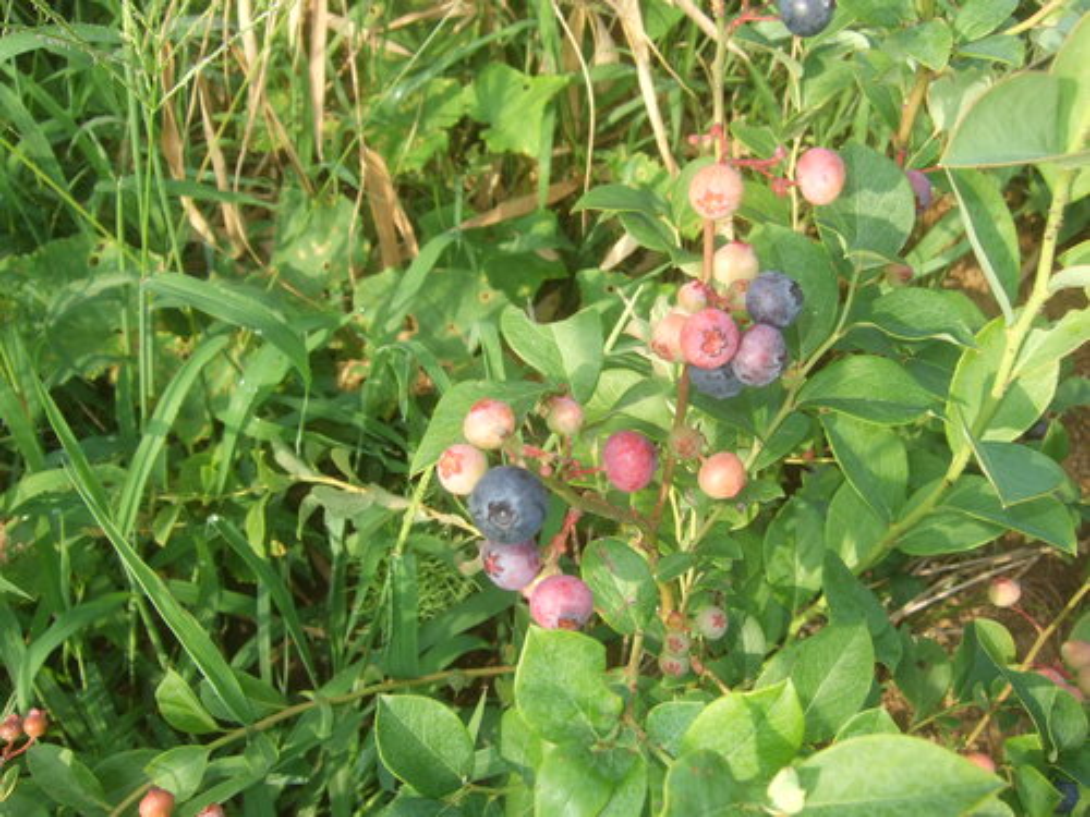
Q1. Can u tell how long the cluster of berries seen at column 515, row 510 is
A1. 4.6 centimetres.

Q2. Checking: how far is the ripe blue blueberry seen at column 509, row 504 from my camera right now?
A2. 31.0 centimetres.

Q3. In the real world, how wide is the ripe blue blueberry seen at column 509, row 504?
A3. 1.5 centimetres.

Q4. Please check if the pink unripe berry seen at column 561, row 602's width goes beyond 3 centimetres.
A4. No.

